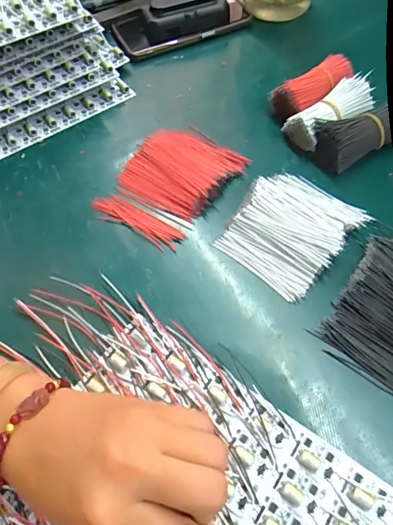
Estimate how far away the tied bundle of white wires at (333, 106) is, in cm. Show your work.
Opposite edges: (284, 133), (372, 70)
Physical size ≈ 10.7 cm
Apparent size = √((372 − 284)² + (133 − 70)²) = 108 px
Focal length ≈ 410 px
Distance = focal length × physical size / apparent size = 410 × 10.7 / 108 = 40.6 cm
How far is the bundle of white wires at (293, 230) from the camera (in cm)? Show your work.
Opposite edges: (322, 190), (258, 278)
Physical size ≈ 9.2 cm
Apparent size = √((322 − 258)² + (278 − 190)²) = 109 px
Distance = focal length × physical size / apparent size = 410 × 9.2 / 109 = 34.6 cm
